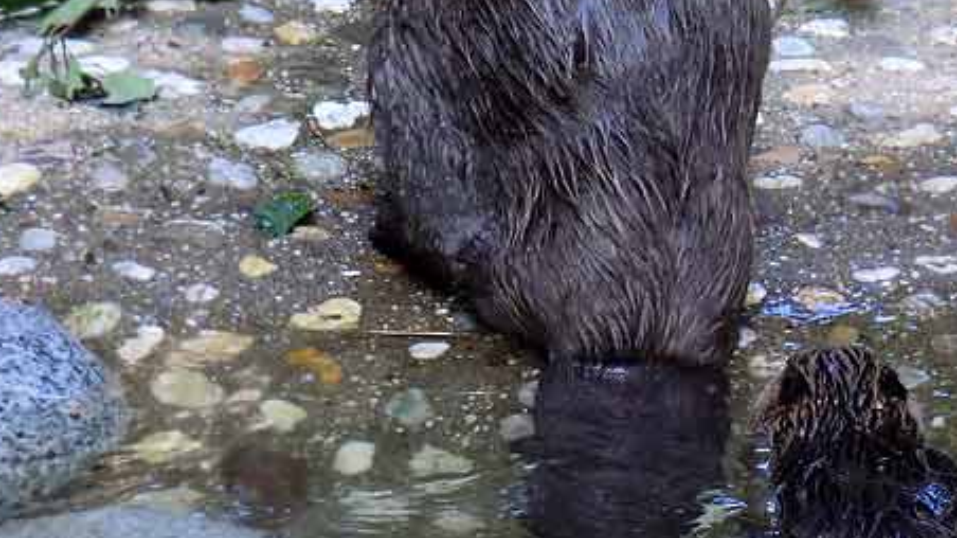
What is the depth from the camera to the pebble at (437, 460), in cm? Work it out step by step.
Edge pixels: (407, 466), (473, 466)
True size across the view ≈ 11.4 cm
Size in pixels = 473 - 407 = 66 px
Focal length ≈ 2300 px
Depth = focal length × true size / size in pixels = 2300 × 11.4 / 66 = 397.3 cm
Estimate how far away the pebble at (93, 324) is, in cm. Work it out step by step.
Edge pixels: (63, 321), (122, 314)
True size across the view ≈ 11.5 cm
Size in pixels = √((122 - 63)² + (321 - 314)²) = 59 px
Depth = focal length × true size / size in pixels = 2300 × 11.5 / 59 = 448.3 cm
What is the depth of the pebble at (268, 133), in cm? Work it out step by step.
Edge pixels: (234, 140), (302, 126)
True size across the view ≈ 15.4 cm
Size in pixels = √((302 - 234)² + (140 - 126)²) = 69 px
Depth = focal length × true size / size in pixels = 2300 × 15.4 / 69 = 513.3 cm
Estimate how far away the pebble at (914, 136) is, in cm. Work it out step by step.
Edge pixels: (878, 144), (940, 131)
True size across the view ≈ 14.1 cm
Size in pixels = √((940 - 878)² + (144 - 131)²) = 63 px
Depth = focal length × true size / size in pixels = 2300 × 14.1 / 63 = 514.8 cm
